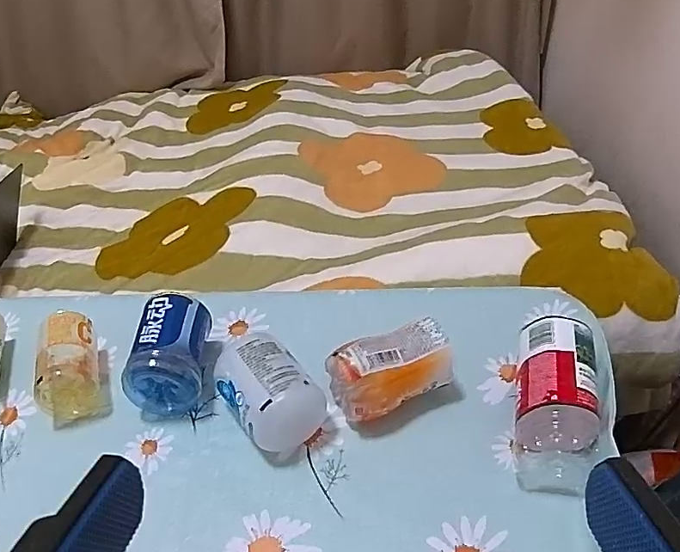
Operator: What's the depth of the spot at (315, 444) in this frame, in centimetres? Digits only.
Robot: 38.5
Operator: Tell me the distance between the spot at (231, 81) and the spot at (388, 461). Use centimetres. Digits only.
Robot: 141.7
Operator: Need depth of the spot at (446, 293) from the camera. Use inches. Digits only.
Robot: 19.9
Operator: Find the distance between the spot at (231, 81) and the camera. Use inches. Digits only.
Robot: 60.0
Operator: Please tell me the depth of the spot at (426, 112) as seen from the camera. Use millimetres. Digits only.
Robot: 1242
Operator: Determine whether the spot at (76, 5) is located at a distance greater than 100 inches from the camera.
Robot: No.
